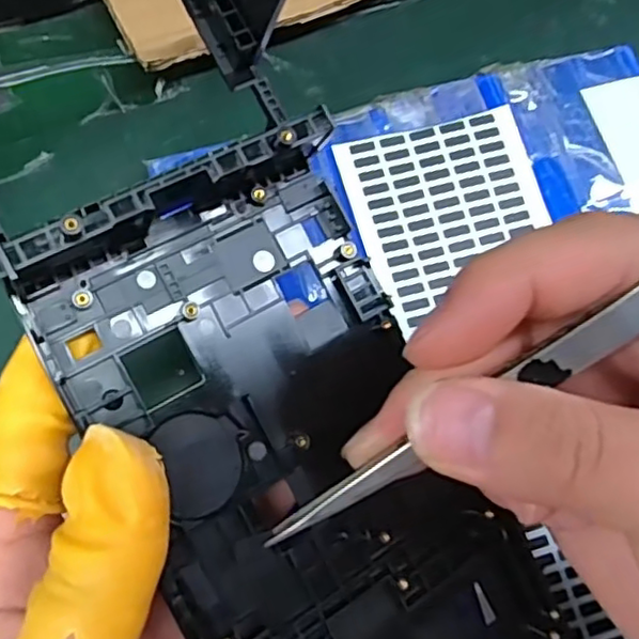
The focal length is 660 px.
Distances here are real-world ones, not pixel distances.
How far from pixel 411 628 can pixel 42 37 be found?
0.226m

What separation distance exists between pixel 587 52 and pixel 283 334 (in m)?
0.185

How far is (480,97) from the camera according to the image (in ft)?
0.793

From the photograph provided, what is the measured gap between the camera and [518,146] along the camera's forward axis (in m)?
0.234

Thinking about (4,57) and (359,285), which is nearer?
(359,285)

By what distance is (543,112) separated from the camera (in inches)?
9.69

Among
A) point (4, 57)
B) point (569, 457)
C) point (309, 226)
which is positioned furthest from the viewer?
point (4, 57)

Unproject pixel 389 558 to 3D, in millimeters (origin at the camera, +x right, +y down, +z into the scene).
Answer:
(14, 52, 149)

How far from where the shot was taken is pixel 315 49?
9.69 inches

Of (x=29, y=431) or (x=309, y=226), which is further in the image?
(x=309, y=226)

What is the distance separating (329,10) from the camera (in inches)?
9.38

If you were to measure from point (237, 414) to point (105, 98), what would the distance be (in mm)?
145

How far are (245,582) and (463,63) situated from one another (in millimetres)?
206

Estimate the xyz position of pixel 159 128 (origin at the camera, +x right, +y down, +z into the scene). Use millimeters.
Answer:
(-59, -69, 231)

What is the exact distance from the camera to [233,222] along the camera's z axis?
0.149 metres

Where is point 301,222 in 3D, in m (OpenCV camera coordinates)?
(-0.005, -0.023, 0.156)

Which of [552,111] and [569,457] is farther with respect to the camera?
[552,111]

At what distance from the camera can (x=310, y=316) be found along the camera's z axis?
0.505 ft

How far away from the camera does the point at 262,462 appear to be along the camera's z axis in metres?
0.145

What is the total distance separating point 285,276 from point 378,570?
0.221ft

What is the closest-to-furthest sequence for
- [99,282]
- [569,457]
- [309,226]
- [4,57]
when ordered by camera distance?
1. [569,457]
2. [99,282]
3. [309,226]
4. [4,57]

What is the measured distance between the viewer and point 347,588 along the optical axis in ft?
0.477

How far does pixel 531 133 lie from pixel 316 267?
0.128 metres
